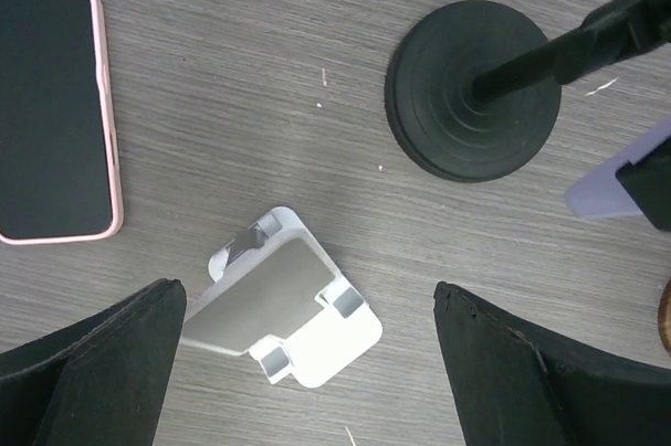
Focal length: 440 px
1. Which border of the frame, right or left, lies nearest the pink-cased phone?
left
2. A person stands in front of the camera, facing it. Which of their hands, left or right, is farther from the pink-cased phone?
left
